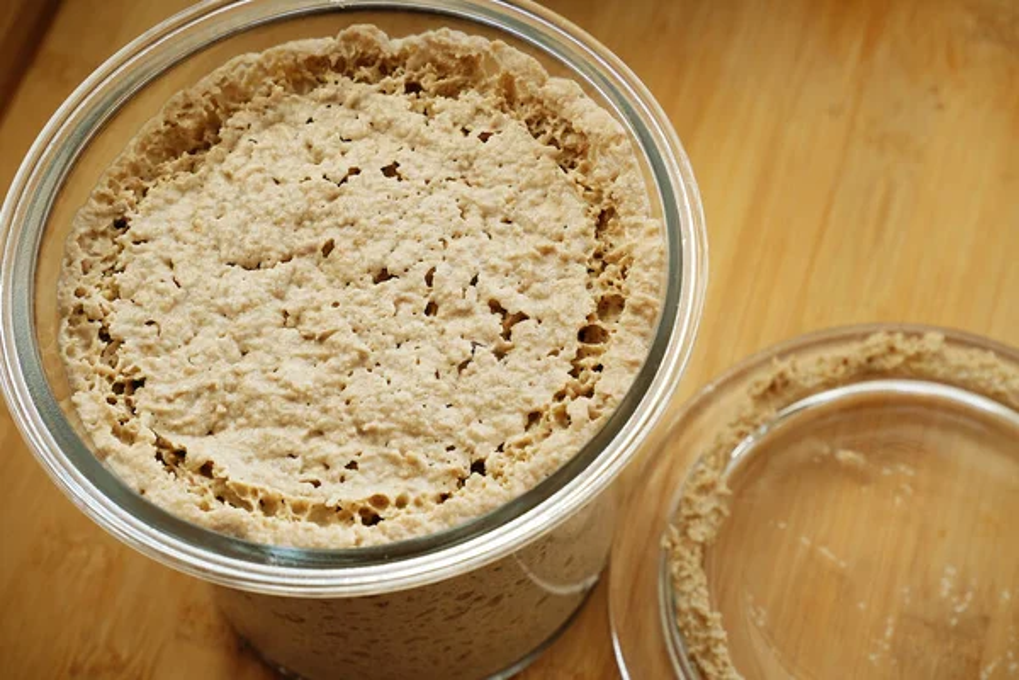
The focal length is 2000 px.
How much deeper does the surface at (902, 148) sit in the image than the surface at (60, 140)? Answer in a sentence.
Answer: Measured from the camera, the surface at (902, 148) sits behind the surface at (60, 140) by 6.2 centimetres.
Guess how far the beige dough near (360, 288) is from the lens. Answer in a sentence.
Answer: In camera coordinates, the beige dough near (360, 288) has a depth of 29.8 centimetres.
Need the closer of the surface at (306, 361) and the surface at (85, 561) to the camera. Answer in a sentence.
Answer: In the depth comparison of the surface at (306, 361) and the surface at (85, 561), the closer one is the surface at (306, 361).
What is the distance between the beige dough near (360, 288) and the surface at (306, 361), measured point to point? Answer in a sentence.
Answer: Between the beige dough near (360, 288) and the surface at (306, 361), the distance is 1.4 centimetres.
Please compute the straight-line distance between the surface at (60, 140) and the surface at (902, 148). Answer in a sentence.
Answer: The surface at (60, 140) and the surface at (902, 148) are 15.5 centimetres apart.
